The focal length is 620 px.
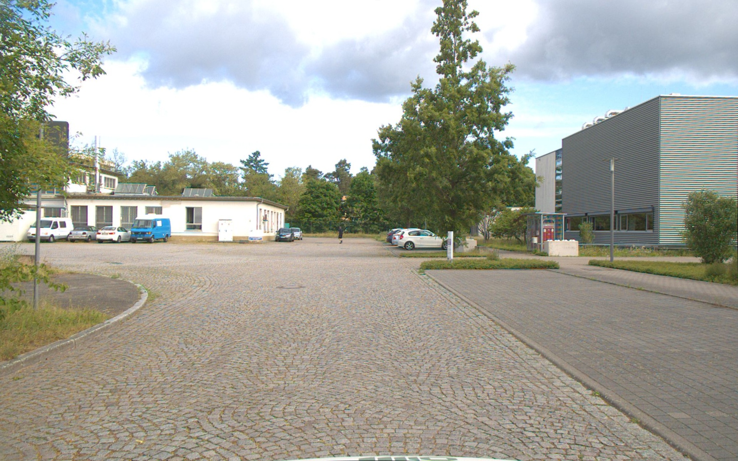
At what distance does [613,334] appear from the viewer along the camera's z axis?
9.00 metres

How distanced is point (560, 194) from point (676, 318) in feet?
143

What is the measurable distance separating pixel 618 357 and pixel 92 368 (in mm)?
6077

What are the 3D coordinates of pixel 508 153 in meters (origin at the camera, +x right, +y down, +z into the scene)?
(7.57, -3.96, 35.18)

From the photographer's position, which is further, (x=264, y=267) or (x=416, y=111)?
(x=416, y=111)

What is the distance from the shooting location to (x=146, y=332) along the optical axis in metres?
9.33

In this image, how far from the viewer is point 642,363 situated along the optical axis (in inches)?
277

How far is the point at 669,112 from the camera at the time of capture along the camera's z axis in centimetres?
3544

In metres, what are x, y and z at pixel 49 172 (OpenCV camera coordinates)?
(-4.08, -0.65, 7.77)

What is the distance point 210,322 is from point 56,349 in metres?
2.89

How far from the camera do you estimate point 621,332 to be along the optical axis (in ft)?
30.1

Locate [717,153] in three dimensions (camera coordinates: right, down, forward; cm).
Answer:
(1959, -398, 3551)

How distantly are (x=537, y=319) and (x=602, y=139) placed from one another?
36.8 m

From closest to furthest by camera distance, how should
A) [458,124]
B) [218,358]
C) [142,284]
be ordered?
[218,358] → [142,284] → [458,124]

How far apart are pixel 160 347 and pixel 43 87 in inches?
135

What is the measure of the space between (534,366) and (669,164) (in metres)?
32.4

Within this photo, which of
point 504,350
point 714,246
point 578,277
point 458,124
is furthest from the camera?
point 458,124

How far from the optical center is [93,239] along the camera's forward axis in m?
55.9

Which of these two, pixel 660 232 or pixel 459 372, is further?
pixel 660 232

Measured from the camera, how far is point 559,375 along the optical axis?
6.70 metres

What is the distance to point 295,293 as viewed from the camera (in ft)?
48.8

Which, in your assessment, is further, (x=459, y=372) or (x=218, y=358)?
(x=218, y=358)

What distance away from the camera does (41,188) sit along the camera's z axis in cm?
638
